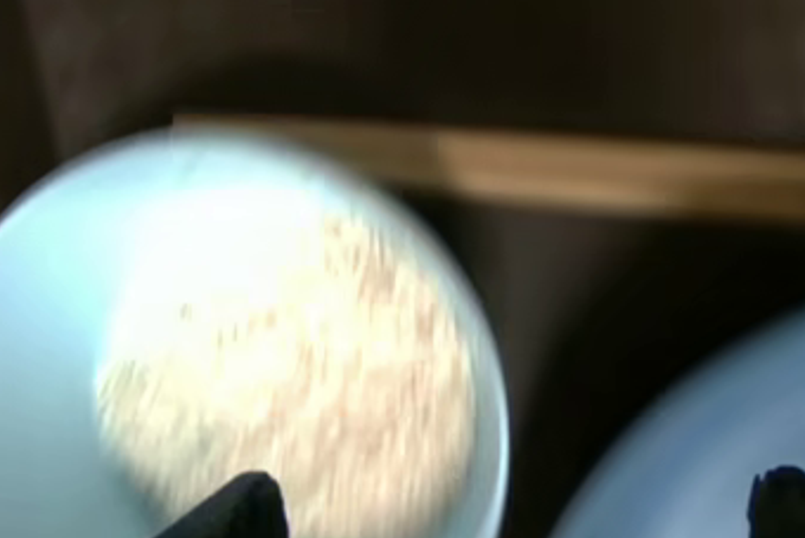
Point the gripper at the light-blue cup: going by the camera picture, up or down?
Down
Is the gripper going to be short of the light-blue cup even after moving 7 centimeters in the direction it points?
No
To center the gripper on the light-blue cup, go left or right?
Left
